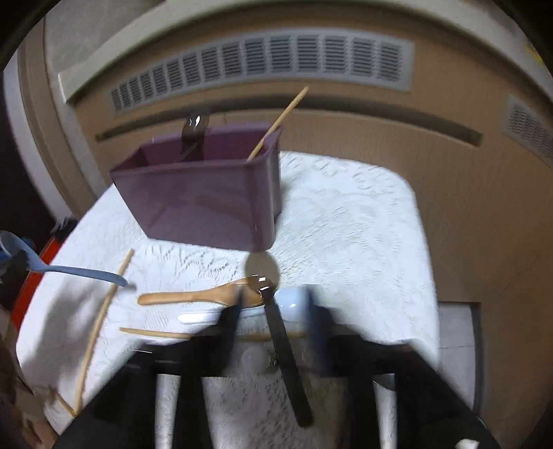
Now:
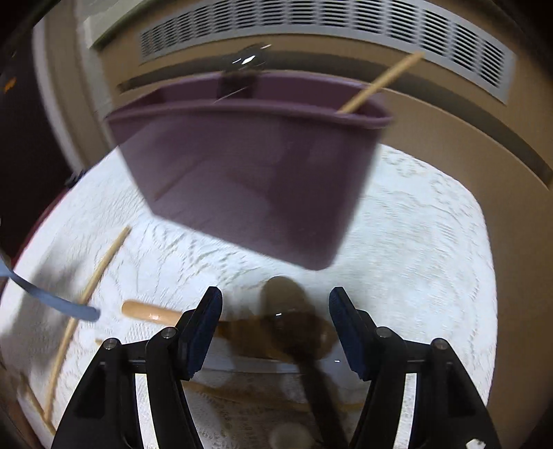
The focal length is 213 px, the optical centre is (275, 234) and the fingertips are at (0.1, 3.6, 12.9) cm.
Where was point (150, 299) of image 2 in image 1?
[157, 290]
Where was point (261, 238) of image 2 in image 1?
[223, 238]
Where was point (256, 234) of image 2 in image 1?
[220, 236]
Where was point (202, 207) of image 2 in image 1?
[182, 227]
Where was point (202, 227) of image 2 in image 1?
[184, 239]
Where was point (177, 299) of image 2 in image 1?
[176, 286]
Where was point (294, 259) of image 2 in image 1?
[245, 248]
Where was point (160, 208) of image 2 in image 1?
[153, 233]
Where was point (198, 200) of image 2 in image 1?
[179, 221]
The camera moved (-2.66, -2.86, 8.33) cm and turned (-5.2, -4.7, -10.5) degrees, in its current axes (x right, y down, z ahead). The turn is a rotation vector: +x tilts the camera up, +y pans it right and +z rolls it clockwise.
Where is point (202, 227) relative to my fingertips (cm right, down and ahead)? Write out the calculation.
Match in image 1: (184, 239)
Lens distortion: small
Without the rotation = (184, 239) rotated by (5.2, 4.7, 10.5) degrees = (206, 205)
Shift in y = 205 - 227 = -22 px
Pixels from centre = 205 - 234 = -29 px
Depth = (focal length * move down - pixels from centre * move ahead) / shift = (213 * (-2.86) - (-29) * 8.33) / (-22) = (-609.18 - (-241.57)) / (-22) = -367.61 / (-22) = 16.7 cm
Right of the camera ≈ -5.9 cm
Down from the camera ≈ -0.6 cm
From the fingertips = (right, down, depth) - fingertips = (-5.9, -0.6, 16.7) - (0.1, 3.6, 12.9) = (-6.0, -4.2, 3.8) cm
Between the fingers? no
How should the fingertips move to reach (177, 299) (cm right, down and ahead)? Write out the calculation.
Match in image 1: (176, 286)
Lens distortion: large, but it has little effect on this depth
Without the rotation = (176, 286) rotated by (5.2, 4.7, 10.5) degrees = (192, 248)
Shift in y = 248 - 299 = -51 px
Pixels from centre = 248 - 234 = 14 px
Depth = (focal length * move down - pixels from centre * move ahead) / shift = (213 * (-2.86) - 14 * 8.33) / (-51) = (-609.18 - 116.62) / (-51) = -725.8 / (-51) = 14.2 cm
Right of the camera ≈ -7.3 cm
Down from the camera ≈ 4.9 cm
From the fingertips = (right, down, depth) - fingertips = (-7.3, 4.9, 14.2) - (0.1, 3.6, 12.9) = (-7.4, 1.3, 1.3) cm
Between the fingers? no
